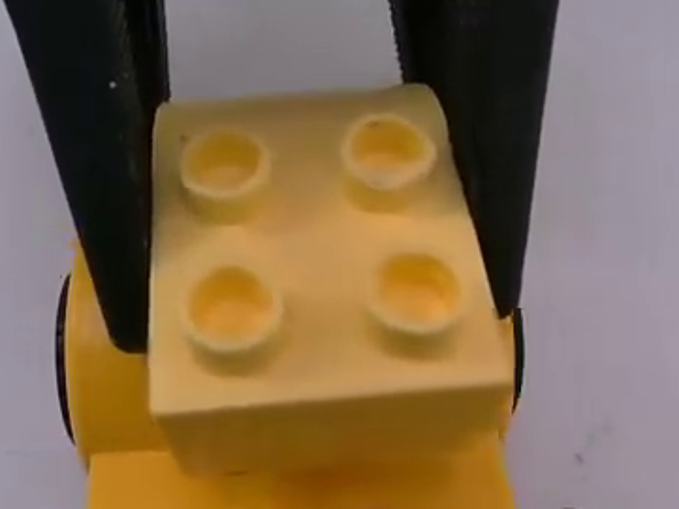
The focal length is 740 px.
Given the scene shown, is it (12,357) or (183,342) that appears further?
(12,357)

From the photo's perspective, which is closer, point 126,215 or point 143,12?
point 126,215

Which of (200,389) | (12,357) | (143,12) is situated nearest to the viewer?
(200,389)

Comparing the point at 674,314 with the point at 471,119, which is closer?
the point at 471,119

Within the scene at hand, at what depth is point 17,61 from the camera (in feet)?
0.56

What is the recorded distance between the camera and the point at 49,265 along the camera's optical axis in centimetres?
13.4

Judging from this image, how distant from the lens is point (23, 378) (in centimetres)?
11.9

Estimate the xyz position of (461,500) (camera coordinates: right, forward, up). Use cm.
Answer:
(1.4, 8.5, -2.9)

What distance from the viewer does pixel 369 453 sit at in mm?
77

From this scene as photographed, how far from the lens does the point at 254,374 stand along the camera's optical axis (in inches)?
2.65

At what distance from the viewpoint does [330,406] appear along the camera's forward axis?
6.8cm

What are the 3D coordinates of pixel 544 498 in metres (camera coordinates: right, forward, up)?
(0.030, 0.110, -0.036)

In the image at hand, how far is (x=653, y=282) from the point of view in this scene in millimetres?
135

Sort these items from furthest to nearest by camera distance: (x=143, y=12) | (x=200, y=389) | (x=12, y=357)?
(x=12, y=357) > (x=143, y=12) > (x=200, y=389)

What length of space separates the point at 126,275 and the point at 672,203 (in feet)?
0.38

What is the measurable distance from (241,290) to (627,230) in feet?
0.32

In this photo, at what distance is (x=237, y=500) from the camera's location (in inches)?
3.29

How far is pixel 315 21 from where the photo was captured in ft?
0.60

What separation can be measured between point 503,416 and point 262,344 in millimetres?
29

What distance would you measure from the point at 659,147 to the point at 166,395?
5.06 inches

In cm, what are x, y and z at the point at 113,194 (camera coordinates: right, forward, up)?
(-2.2, 7.1, 0.6)

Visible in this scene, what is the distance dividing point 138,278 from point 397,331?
1.04 inches

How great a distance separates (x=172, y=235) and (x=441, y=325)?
2.8 centimetres
